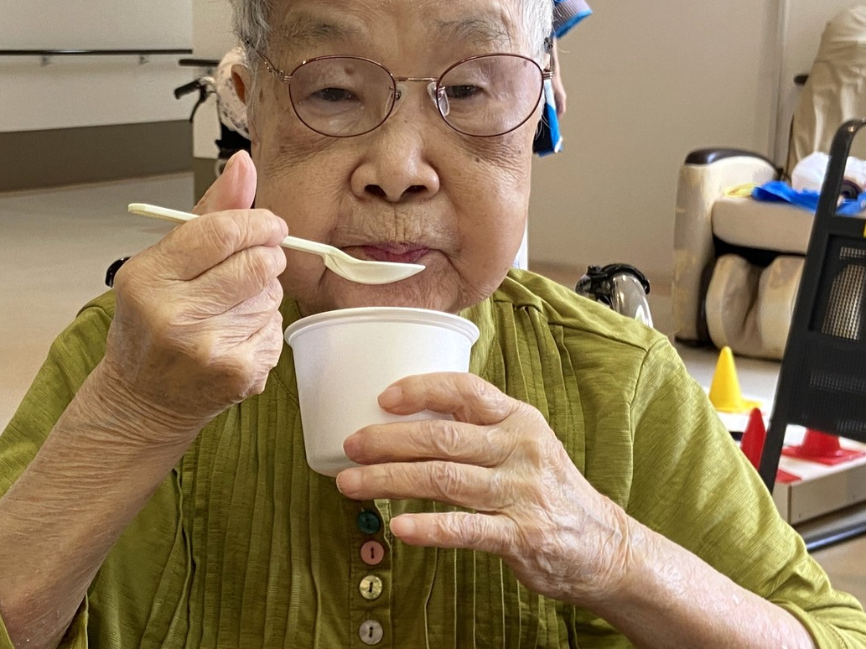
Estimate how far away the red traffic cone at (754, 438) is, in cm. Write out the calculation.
Endpoints: (759, 407), (749, 460)
Physical size ≈ 14.3 cm
Size in the image = √((759 - 749)² + (460 - 407)²) = 54 px
Focal length ≈ 1230 px
Depth = focal length · physical size / size in the image = 1230 · 14.3 / 54 = 325.7 cm
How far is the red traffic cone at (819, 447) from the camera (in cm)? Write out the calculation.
Endpoints: (782, 453), (865, 454)
Physical size ≈ 23.4 cm
Size in the image = √((865 - 782)² + (454 - 453)²) = 83 px
Depth = focal length · physical size / size in the image = 1230 · 23.4 / 83 = 346.8 cm
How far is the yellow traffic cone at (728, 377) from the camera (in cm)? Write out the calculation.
Endpoints: (723, 347), (757, 408)
Physical size ≈ 21.1 cm
Size in the image = √((757 - 723)² + (408 - 347)²) = 70 px
Depth = focal length · physical size / size in the image = 1230 · 21.1 / 70 = 370.8 cm
